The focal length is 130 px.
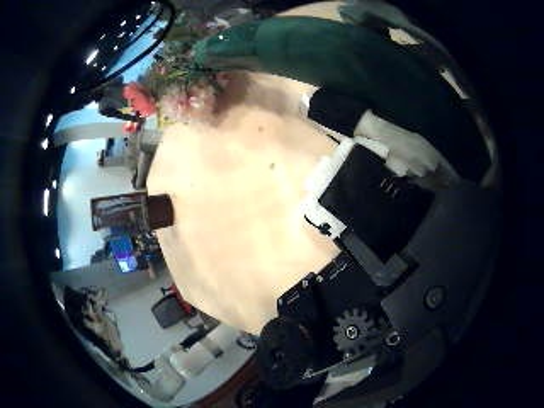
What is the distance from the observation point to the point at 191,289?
412 mm

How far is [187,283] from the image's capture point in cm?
41.5

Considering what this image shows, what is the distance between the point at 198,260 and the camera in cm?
31.7

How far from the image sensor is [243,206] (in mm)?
204

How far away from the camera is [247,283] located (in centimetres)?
22.6

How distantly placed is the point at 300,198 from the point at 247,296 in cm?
23.8

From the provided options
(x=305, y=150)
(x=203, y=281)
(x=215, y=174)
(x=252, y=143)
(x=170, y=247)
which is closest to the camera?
(x=305, y=150)

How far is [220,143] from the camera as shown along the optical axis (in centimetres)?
21.6

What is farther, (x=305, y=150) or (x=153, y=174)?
(x=153, y=174)

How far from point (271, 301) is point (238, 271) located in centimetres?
8.7

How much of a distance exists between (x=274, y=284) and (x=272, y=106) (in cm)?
28.0

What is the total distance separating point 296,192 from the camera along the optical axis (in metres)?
0.16

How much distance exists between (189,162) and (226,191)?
15.5 cm

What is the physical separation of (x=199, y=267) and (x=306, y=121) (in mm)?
425

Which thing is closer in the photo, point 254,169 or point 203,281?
point 254,169

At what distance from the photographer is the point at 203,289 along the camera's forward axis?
344mm

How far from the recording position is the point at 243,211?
0.672ft

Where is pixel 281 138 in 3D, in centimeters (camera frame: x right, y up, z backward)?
(1.8, 8.3, -15.9)

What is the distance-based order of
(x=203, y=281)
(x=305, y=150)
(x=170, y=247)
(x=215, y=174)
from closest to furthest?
1. (x=305, y=150)
2. (x=215, y=174)
3. (x=203, y=281)
4. (x=170, y=247)

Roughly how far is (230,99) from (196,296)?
2.145 ft

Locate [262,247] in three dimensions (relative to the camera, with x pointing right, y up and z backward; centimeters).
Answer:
(-0.9, -7.3, -19.5)

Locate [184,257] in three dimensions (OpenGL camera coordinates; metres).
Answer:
(-0.289, -0.195, -0.371)

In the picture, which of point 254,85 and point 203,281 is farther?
point 203,281
